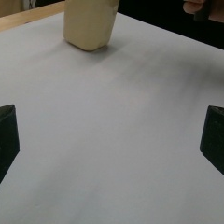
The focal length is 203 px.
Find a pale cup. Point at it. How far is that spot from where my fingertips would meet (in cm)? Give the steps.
Where the fingertips would meet: pixel (106, 115), depth ≈ 11.2 cm
Pale cup: pixel (89, 23), depth ≈ 37.1 cm
Ahead = object depth − fingertip depth = 37.1 − 11.2 = 25.9 cm
Right of the fingertips ≈ -0.9 cm
Down from the fingertips ≈ -16.4 cm
Straight-line distance = √(ahead² + right² + down²) = √(25.9² + (-0.9)² + (-16.4)²) = 30.7 cm
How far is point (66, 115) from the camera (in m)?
0.28
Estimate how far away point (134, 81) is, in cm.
36.3
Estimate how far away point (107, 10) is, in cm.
36.7
